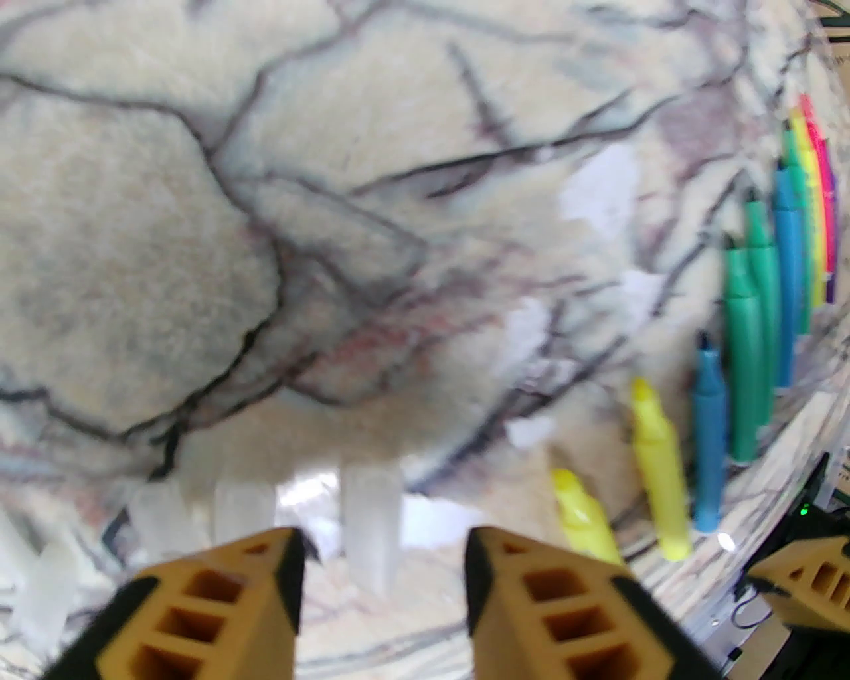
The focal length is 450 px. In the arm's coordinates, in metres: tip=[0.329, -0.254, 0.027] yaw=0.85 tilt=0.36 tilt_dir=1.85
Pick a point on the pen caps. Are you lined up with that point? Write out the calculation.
Pen caps: at (368, 518)
Going straight down, the gripper lands at: (347, 488)
Gap right in the picture ≈ 0.006 m
Gap up in the picture ≈ -0.011 m
Picture right, in the arm's axes = (cos(yaw), sin(yaw)) = (cos(0.85), sin(0.85)) = (0.660, 0.751)
Picture up, in the arm's axes = (-sin(yaw), cos(yaw)) = (-0.751, 0.660)
Move = gap right × picture right + gap up × picture up = 0.006 × (0.660, 0.751) + (-0.011) × (-0.751, 0.660) = (0.012, -0.003) m
Target = tip + move = (0.329, -0.254) + (0.012, -0.003) = (0.341, -0.257) m
Length of the move = √(0.012² + (-0.003)²) = 0.012 m
Lined up (within 0.02 m)? 0.012 < 0.02, so yes
